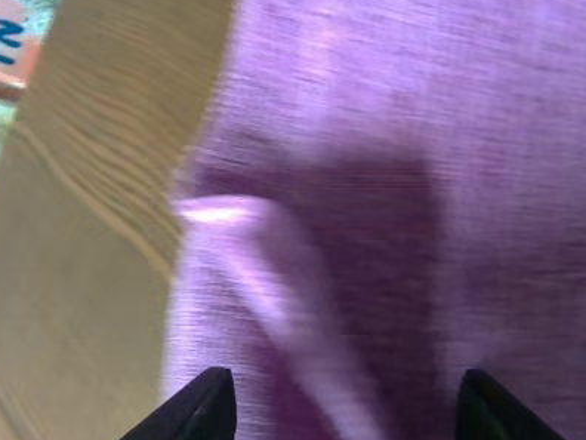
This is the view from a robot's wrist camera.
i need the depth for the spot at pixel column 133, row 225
Approximately 34.8 cm.
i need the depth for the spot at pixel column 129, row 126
Approximately 36.1 cm.
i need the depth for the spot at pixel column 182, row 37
Approximately 34.0 cm.
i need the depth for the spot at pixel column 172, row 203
Approximately 32.7 cm.
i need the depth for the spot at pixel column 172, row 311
Approximately 31.6 cm.
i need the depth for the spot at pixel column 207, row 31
Approximately 32.6 cm.
